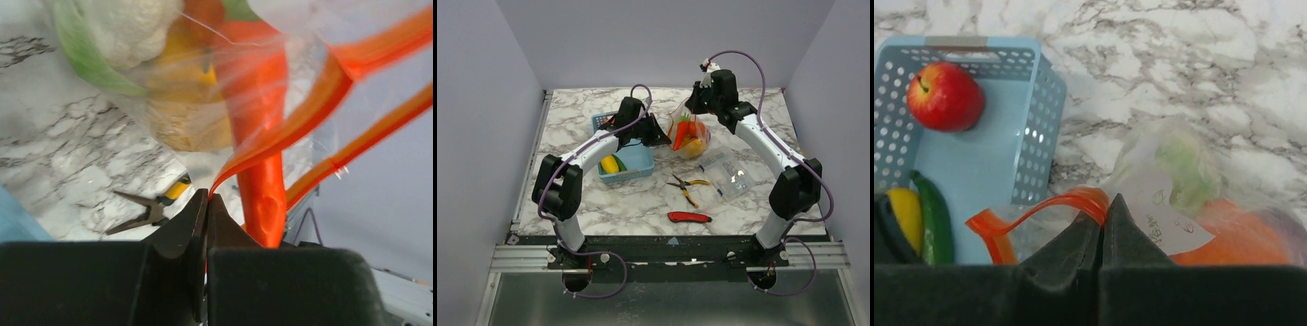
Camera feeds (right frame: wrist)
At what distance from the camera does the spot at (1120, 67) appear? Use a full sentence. The distance between the lens and the spot at (1120, 67) is 0.420m.
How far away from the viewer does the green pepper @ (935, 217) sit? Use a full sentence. The distance between the lens and the green pepper @ (935, 217) is 0.442m.
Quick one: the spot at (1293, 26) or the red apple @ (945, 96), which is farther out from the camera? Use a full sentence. Between the red apple @ (945, 96) and the spot at (1293, 26), the more distant from the lens is the red apple @ (945, 96).
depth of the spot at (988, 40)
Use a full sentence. The estimated depth of the spot at (988, 40) from the camera is 0.384m.
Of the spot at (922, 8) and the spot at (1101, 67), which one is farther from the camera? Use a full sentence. For the spot at (1101, 67) versus the spot at (922, 8), the deeper object is the spot at (922, 8).
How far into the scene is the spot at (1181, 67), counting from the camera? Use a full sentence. The image puts the spot at (1181, 67) at a depth of 0.395m.
